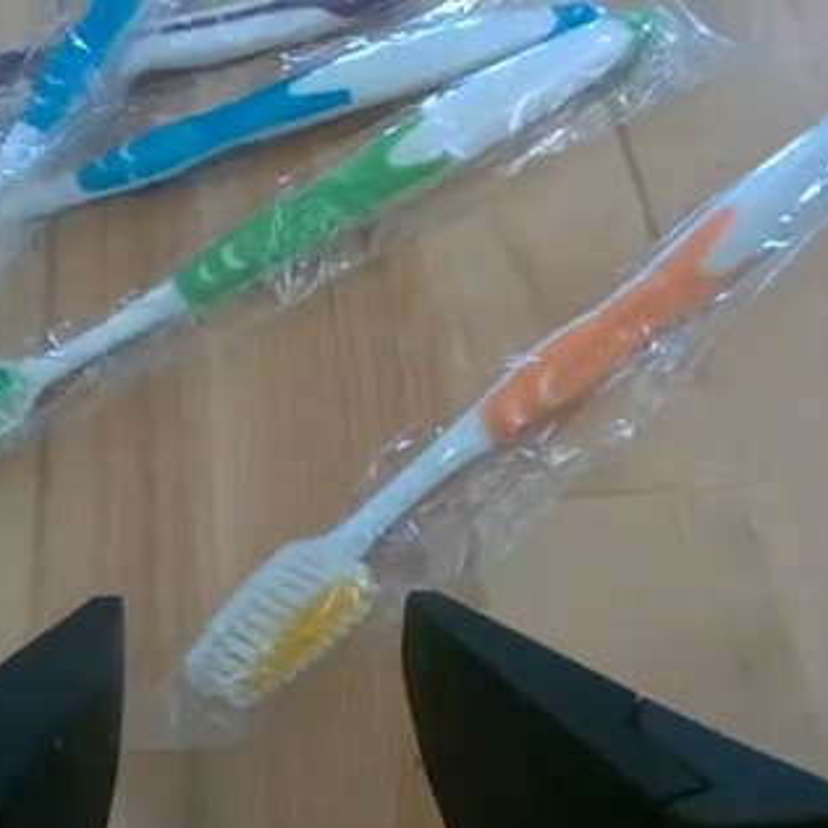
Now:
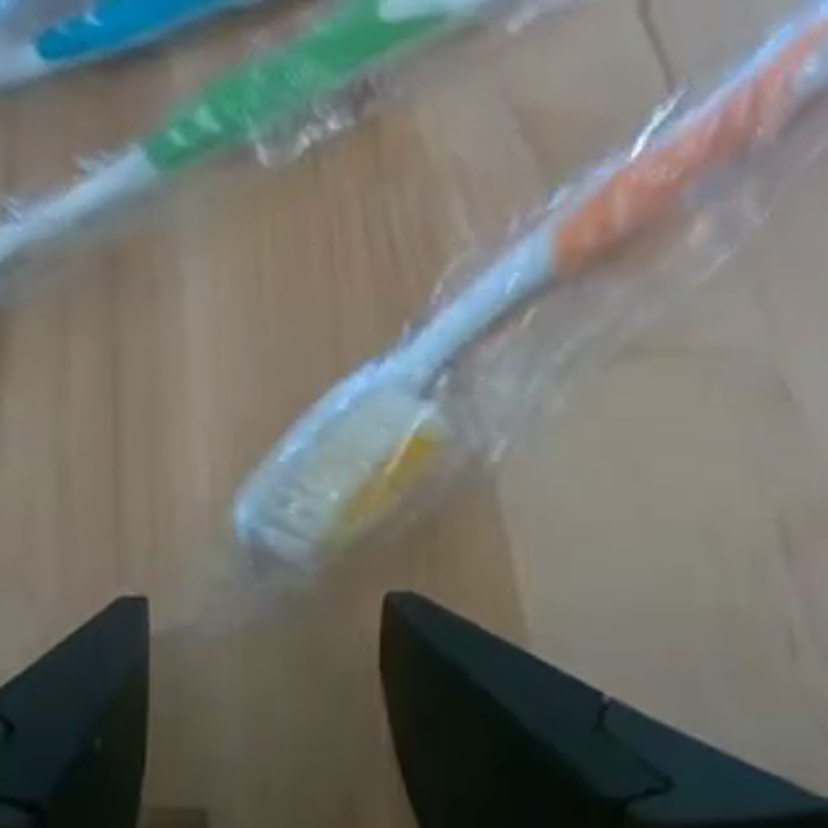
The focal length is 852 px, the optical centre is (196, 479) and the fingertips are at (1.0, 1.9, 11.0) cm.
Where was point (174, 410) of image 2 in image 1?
[200, 533]
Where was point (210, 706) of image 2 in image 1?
[222, 810]
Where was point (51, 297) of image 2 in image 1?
[90, 421]
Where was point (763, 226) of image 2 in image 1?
[694, 383]
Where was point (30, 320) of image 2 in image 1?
[71, 445]
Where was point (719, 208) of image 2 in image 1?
[650, 372]
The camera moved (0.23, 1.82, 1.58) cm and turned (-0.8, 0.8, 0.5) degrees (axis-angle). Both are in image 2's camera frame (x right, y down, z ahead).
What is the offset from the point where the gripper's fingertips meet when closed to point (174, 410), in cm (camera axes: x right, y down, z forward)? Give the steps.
Match in image 1: (200, 533)
Lens distortion: small
Without the rotation = (200, 533) rotated by (0.8, -0.8, -0.5) degrees = (189, 521)
Shift in y = 521 − 410 = 111 px
Pixels from centre = 521 − 479 = 42 px
Depth = (focal length × move down − pixels from centre × move ahead) ÷ shift = (852 × 1.82 − 42 × 1.58) ÷ 111 = (1550.64 − 66.36) ÷ 111 = 1484.28 ÷ 111 = 13.4 cm
Right of the camera = (x − centre x) × depth ÷ focal length = (174 − 196) × 13.4 ÷ 852 = -0.3 cm
Down from the camera = (y − centre y) × depth ÷ focal length = (410 − 479) × 13.4 ÷ 852 = -1.1 cm
From the fingertips = (right, down, depth) − fingertips = (-0.3, -1.1, 13.4) − (1.0, 1.9, 11.0) = (-1.3, -3.0, 2.4) cm
Would closing now pinch that exact spot? no
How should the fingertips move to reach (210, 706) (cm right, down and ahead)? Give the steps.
Match in image 1: (222, 810)
Lens distortion: small
Without the rotation = (222, 810) rotated by (0.8, -0.8, -0.5) degrees = (213, 796)
Shift in y = 796 − 706 = 90 px
Pixels from centre = 796 − 479 = 317 px
Depth = (focal length × move down − pixels from centre × move ahead) ÷ shift = (852 × 1.82 − 317 × 1.58) ÷ 90 = (1550.64 − 500.86) ÷ 90 = 1049.78 ÷ 90 = 11.7 cm
Right of the camera = (x − centre x) × depth ÷ focal length = (210 − 196) × 11.7 ÷ 852 = 0.2 cm
Down from the camera = (y − centre y) × depth ÷ focal length = (706 − 479) × 11.7 ÷ 852 = 3.1 cm
From the fingertips = (right, down, depth) − fingertips = (0.2, 3.1, 11.7) − (1.0, 1.9, 11.0) = (-0.8, 1.2, 0.7) cm
Would closing now pinch that exact spot? maybe
